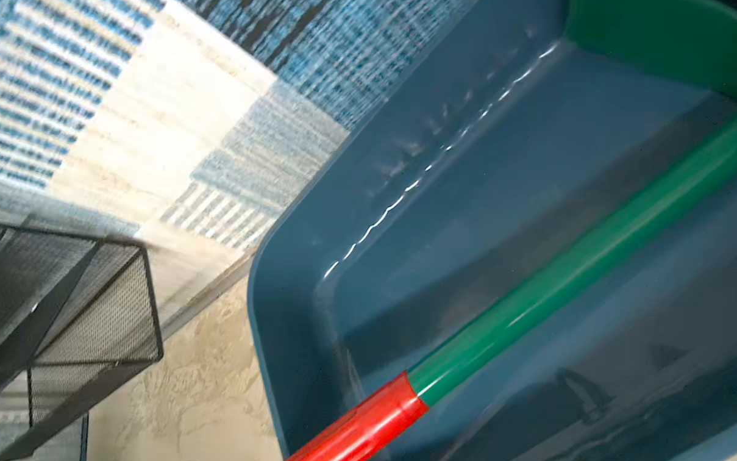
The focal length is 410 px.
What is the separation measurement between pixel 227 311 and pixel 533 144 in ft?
1.204

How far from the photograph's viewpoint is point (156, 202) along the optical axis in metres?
0.409

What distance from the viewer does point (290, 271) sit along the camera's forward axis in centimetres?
35.2

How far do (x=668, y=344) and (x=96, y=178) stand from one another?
1.447ft

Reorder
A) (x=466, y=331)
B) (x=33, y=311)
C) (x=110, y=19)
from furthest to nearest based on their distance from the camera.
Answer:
(x=33, y=311) > (x=110, y=19) > (x=466, y=331)

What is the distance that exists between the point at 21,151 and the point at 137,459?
383 mm

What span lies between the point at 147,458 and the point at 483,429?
0.456 metres

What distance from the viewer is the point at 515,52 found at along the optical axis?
28.8cm

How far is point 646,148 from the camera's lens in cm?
24.2

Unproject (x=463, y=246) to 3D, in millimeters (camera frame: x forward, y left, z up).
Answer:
(300, -70, -11)

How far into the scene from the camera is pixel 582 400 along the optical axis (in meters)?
0.226

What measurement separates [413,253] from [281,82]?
16.5 cm

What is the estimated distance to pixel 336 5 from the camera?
0.989ft

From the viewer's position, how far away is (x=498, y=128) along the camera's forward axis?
0.305 metres

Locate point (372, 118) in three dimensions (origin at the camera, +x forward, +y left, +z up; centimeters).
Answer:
(29.5, -0.3, 7.3)

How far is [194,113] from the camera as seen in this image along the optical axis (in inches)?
13.55

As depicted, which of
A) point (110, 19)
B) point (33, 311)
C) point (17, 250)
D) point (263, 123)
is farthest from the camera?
point (33, 311)

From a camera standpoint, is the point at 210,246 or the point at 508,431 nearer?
the point at 508,431

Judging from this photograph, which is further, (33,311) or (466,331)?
(33,311)

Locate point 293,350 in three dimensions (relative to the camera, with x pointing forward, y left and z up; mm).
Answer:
(325, 59, -90)

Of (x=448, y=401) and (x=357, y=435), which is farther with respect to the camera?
(x=448, y=401)

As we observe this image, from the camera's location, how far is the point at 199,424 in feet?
1.504

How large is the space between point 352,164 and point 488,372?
0.556ft
